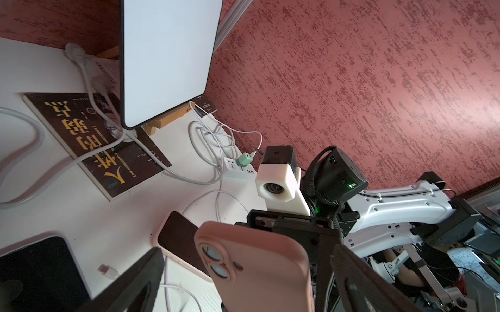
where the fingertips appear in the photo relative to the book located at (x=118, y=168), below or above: Below.
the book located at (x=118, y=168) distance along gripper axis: 8 inches.
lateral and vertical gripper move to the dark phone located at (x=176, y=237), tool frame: 5 inches left / 8 inches down.
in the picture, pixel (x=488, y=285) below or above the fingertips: Below.
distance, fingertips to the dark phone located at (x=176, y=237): 11 inches.
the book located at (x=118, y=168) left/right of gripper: Left.
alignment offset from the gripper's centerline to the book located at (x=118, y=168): 9 inches left / 3 inches down.
